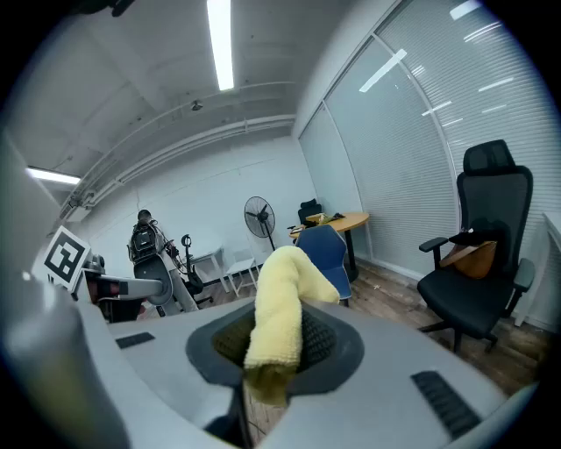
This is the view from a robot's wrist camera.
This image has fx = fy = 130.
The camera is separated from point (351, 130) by 1.197m.
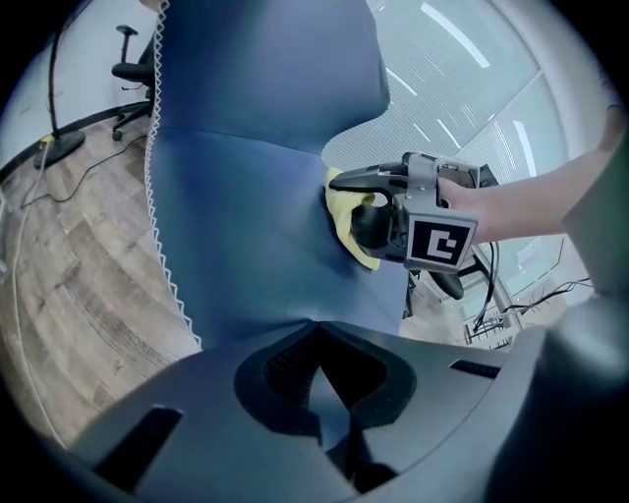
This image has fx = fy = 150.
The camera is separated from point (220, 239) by 0.102m.
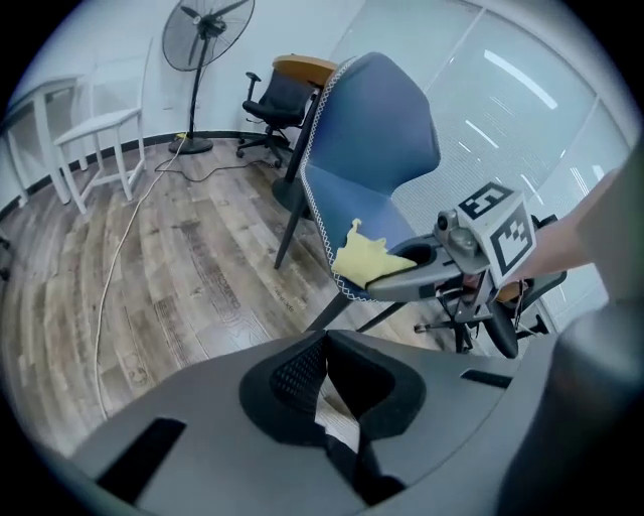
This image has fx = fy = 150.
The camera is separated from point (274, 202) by 0.893m.
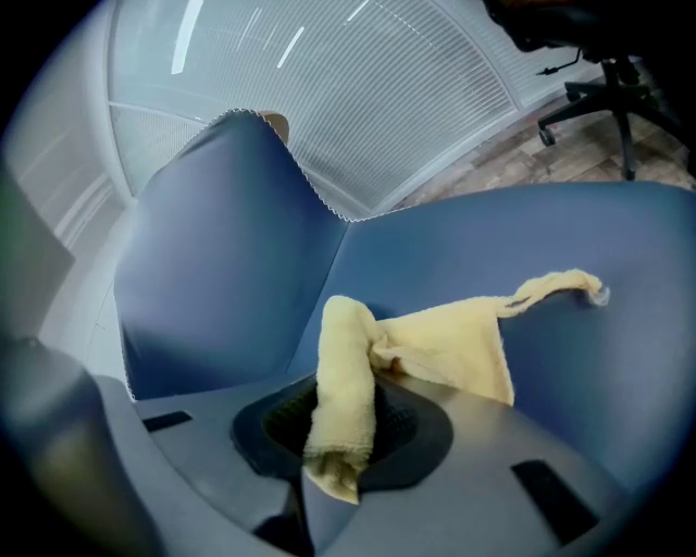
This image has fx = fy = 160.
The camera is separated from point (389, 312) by 0.124m.
